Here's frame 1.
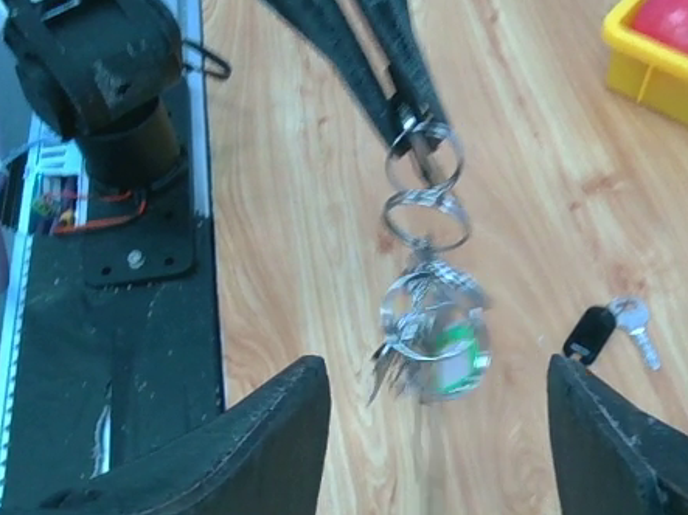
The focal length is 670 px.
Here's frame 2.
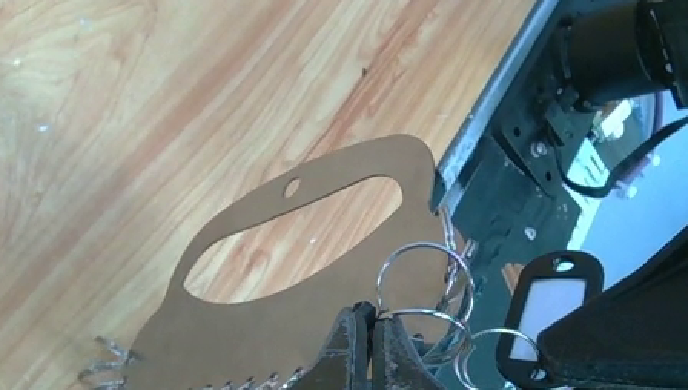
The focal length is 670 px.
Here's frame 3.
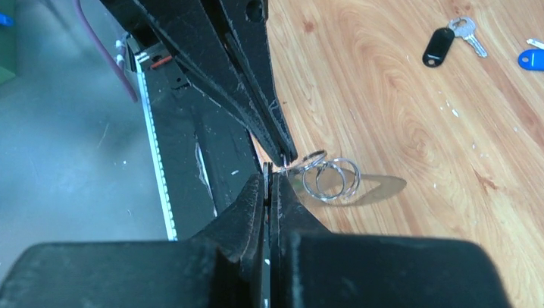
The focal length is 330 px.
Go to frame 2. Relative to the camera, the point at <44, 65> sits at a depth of 26 cm.
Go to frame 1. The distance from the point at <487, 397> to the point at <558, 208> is 16 cm.
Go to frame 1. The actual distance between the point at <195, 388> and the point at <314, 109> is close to 25 cm.
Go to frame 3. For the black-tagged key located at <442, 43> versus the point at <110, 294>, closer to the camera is the point at <110, 294>.
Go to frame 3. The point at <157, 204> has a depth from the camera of 40 cm.
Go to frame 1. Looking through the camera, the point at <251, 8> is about 63 cm away.
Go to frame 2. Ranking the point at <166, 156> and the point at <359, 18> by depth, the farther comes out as the point at <359, 18>.
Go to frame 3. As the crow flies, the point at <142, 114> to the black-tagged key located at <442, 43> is 38 cm.
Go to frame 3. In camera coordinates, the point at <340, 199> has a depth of 34 cm.
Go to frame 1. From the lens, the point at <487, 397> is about 39 cm away.
